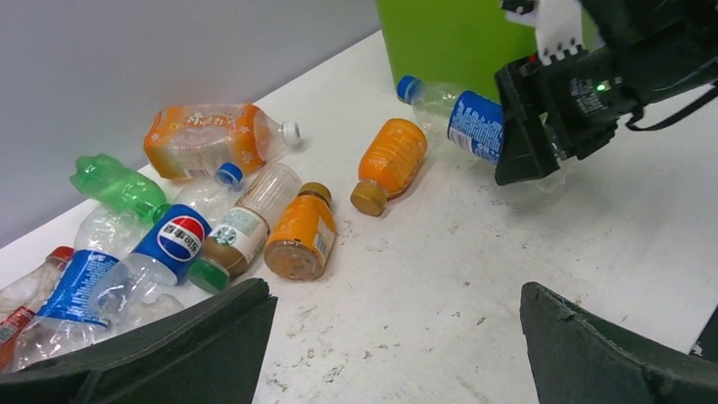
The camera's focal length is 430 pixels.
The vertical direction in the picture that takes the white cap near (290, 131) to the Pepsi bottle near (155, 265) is down.
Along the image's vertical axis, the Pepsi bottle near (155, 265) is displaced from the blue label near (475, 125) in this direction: down.
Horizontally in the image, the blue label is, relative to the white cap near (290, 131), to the right.
